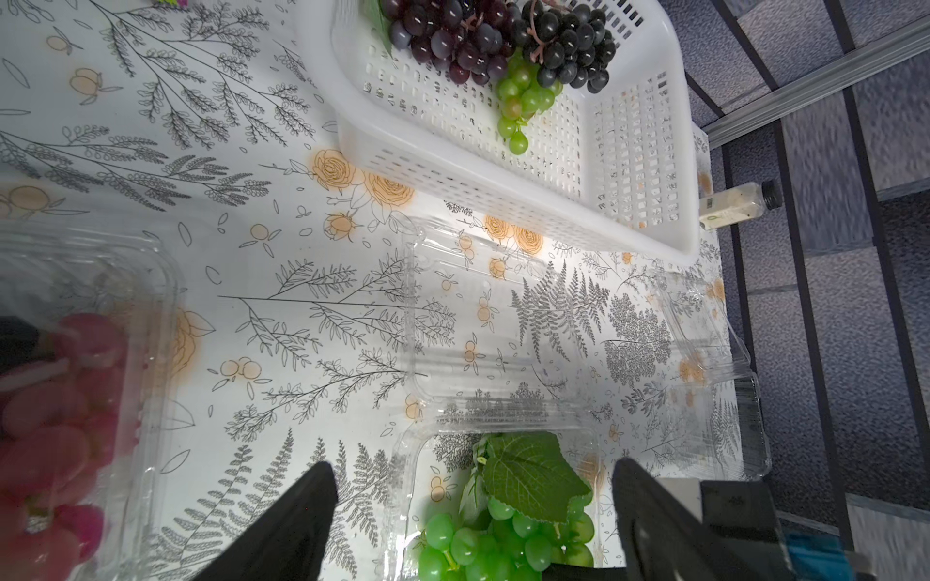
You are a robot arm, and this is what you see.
### How far is the green leaf at (x=531, y=479) from where the fingertips are?
(1) 9.9 cm (2) 29.2 cm (3) 20.4 cm (4) 14.2 cm
4

### In the picture from the camera on the wrist, what's the up/down difference between the white basket at (x=598, y=188) and the gripper's direction line?
1.3 cm up

### Which direction and how far sideways to align the fingertips with the white basket at (x=598, y=188)?
(1) 15.1 cm to the right (2) 15.1 cm to the left
1

### How far should I advance the hand so its fingertips are level with the white basket at (x=598, y=188)?
(1) 74.1 cm (2) 49.3 cm (3) 32.8 cm (4) 111.4 cm
3

